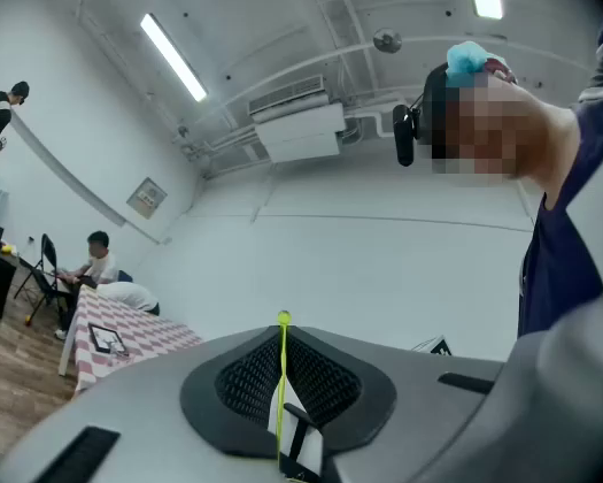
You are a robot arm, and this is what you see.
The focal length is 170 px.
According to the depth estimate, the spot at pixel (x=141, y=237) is 2.09 m from the camera.
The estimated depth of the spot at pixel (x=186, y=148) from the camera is 2.43 m.
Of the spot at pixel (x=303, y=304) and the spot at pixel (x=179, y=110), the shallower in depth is the spot at pixel (x=303, y=304).
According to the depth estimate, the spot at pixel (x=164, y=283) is 1.80 m from the camera.
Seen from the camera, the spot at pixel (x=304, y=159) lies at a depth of 2.21 m.
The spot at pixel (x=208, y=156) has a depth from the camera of 2.53 m.
